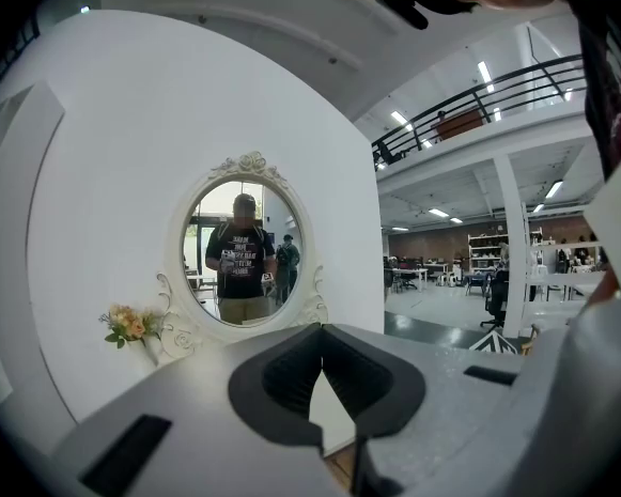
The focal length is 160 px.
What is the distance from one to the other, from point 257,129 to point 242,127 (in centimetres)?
6.3

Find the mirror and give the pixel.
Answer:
[243,251]

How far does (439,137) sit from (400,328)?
371.0 centimetres

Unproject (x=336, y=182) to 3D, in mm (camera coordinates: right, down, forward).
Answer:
(130, -340, 781)

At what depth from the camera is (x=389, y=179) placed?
9.677 ft

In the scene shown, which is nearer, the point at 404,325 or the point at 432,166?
the point at 432,166

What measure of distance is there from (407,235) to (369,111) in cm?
460.7

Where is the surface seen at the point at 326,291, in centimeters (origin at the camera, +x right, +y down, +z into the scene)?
(7.1, 19.3, 70.8)

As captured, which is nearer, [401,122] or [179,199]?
[179,199]

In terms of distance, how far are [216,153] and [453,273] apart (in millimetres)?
7182

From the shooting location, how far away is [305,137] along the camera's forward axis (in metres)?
0.694

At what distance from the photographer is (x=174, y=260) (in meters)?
0.427

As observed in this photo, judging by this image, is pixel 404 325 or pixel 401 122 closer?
pixel 404 325

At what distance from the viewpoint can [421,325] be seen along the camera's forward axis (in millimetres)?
2755

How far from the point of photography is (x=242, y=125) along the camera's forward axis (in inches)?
21.10

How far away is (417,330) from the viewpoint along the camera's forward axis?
8.600ft

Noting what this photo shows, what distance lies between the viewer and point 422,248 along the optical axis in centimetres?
556.4

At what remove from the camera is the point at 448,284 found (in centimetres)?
474.4
